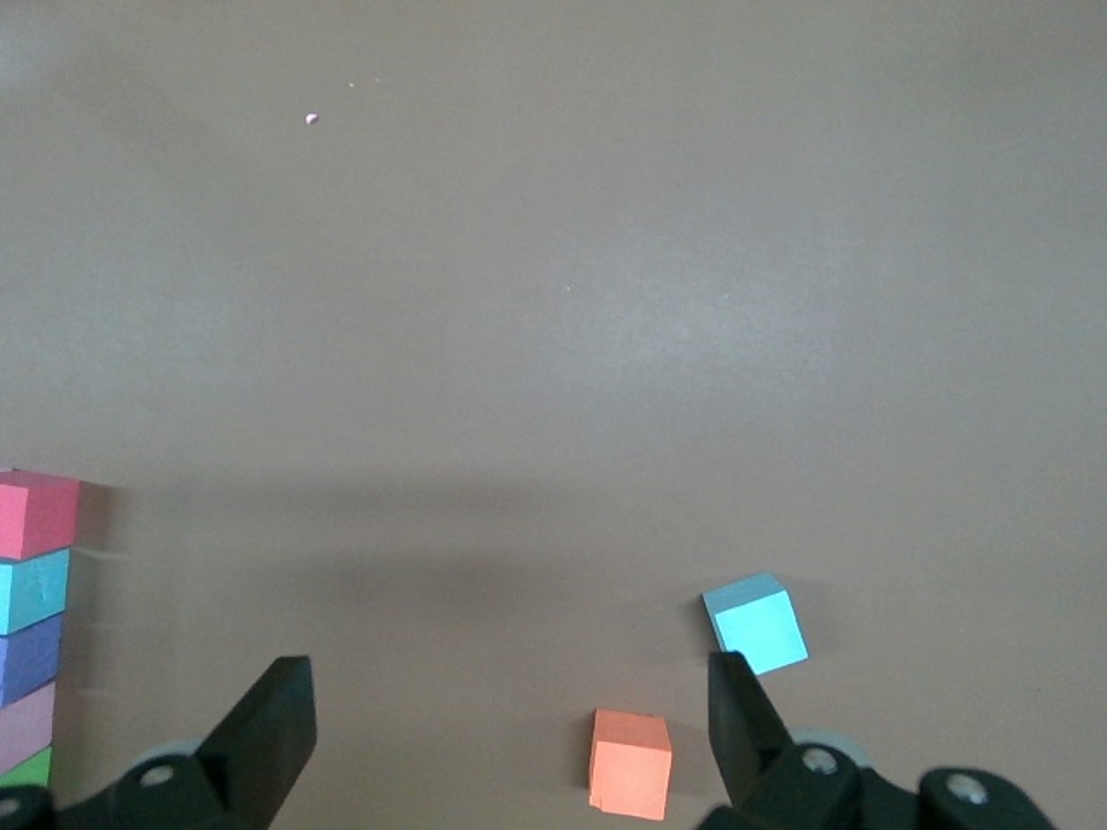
### Picture a shutter sliding down over the image from the top. Which gets covered first: the red block at (37, 502) or the purple block at (37, 721)?
the red block

### To start with the rightmost of the two items in the image, which should the arm pick up, the purple block at (37, 721) or the cyan block at (751, 612)?
the cyan block

### If this photo were flipped top-to-bottom, which side of the red block at (37, 502) would the cyan block at (751, 612) be on: right or left?
right

### If the picture were rotated 90 degrees to the right, would the purple block at (37, 721) sit above or below the orange block at (632, 751)?
above

### Suppose someone pokes the red block at (37, 502) so it slides left in the picture; does it go toward the centre or away from the centre of the frame?
away from the centre

### If a loop walks image rows from top to bottom, which of the red block at (37, 502) or the orange block at (632, 751) does it hit first?
the red block

